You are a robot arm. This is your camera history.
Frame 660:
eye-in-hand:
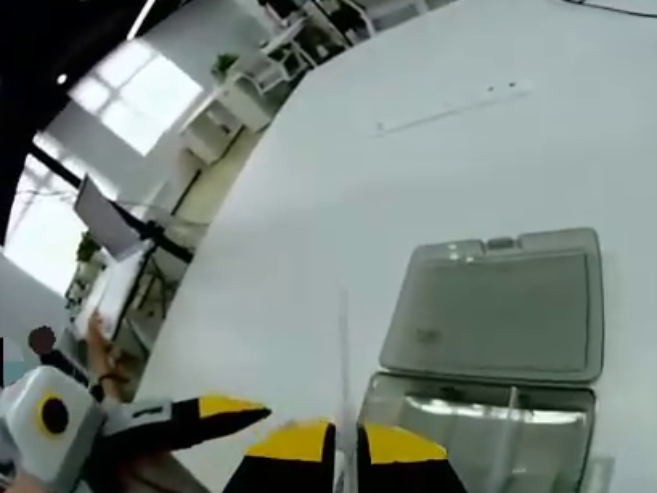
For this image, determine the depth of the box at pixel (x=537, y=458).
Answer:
0.159 m
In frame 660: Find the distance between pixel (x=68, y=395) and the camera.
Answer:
0.150 m
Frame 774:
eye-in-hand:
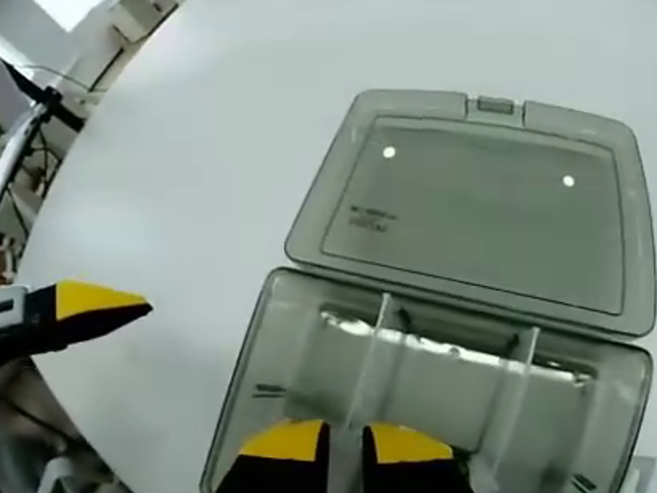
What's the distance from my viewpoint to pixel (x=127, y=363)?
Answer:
0.225 m
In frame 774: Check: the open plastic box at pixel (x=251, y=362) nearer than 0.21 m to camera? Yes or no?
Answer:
Yes
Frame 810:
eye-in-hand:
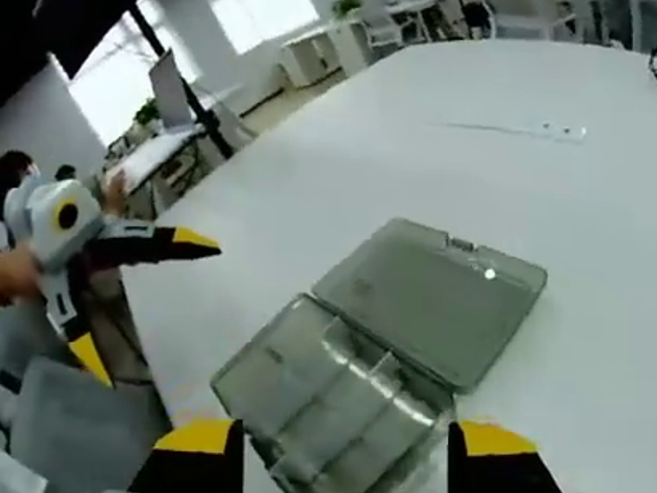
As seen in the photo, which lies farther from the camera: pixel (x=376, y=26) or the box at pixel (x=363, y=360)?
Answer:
Pixel (x=376, y=26)
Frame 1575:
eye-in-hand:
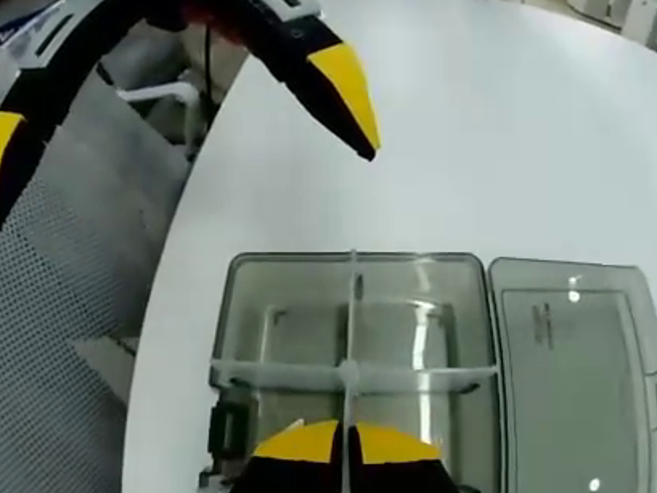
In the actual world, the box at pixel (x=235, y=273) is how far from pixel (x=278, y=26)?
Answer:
0.109 m
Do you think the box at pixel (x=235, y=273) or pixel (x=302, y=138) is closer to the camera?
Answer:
The box at pixel (x=235, y=273)
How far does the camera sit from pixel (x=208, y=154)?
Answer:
0.273 m
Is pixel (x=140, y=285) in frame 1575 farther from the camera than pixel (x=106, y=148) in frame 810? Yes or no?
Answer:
No
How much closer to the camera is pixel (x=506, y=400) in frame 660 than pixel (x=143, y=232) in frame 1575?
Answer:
0.037 m
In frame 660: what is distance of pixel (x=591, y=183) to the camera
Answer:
0.238 m
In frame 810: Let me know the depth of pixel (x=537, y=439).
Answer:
0.161 m
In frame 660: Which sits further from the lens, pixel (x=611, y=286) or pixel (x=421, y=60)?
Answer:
Pixel (x=421, y=60)
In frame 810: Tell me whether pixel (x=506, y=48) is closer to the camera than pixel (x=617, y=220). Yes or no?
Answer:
No
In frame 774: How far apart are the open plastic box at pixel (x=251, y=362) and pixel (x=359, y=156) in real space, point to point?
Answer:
0.116 m
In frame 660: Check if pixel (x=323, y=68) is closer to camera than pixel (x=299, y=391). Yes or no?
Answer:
No
